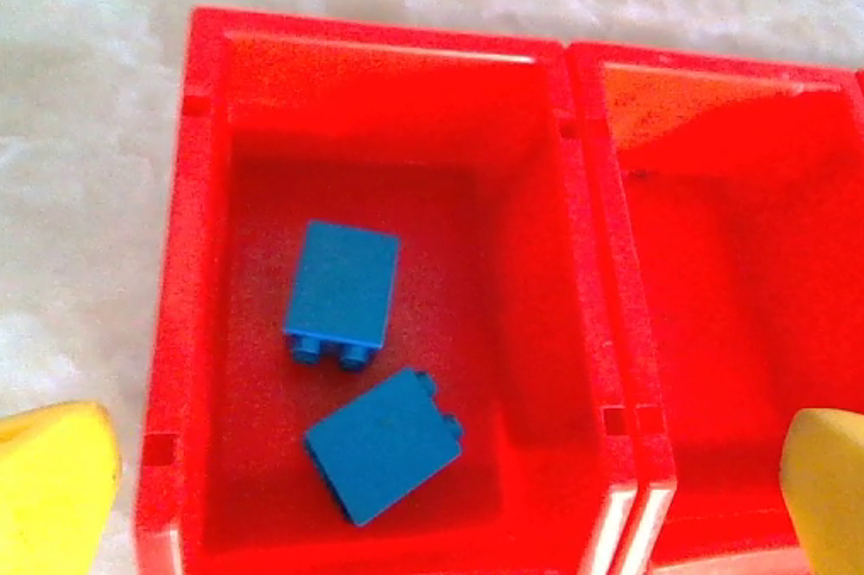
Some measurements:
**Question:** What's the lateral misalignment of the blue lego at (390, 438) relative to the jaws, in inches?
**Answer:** left: 0.7 in

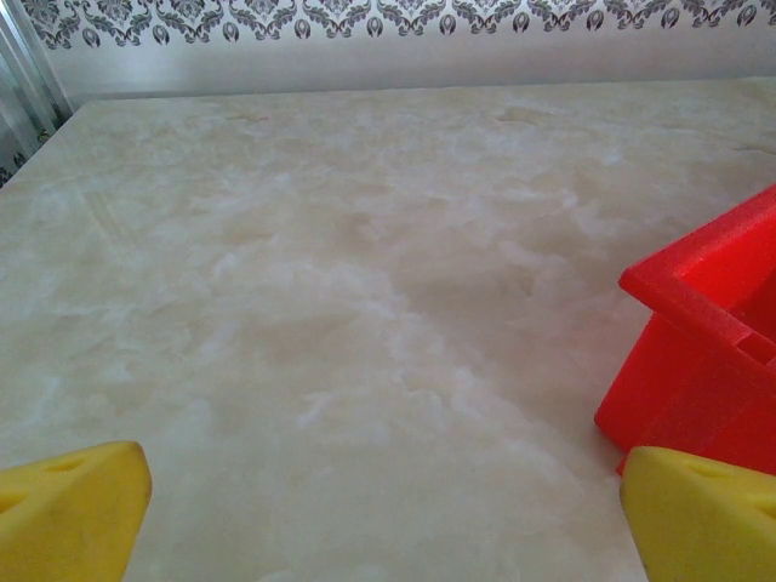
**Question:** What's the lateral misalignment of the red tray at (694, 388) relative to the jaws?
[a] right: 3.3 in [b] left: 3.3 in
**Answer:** [a]

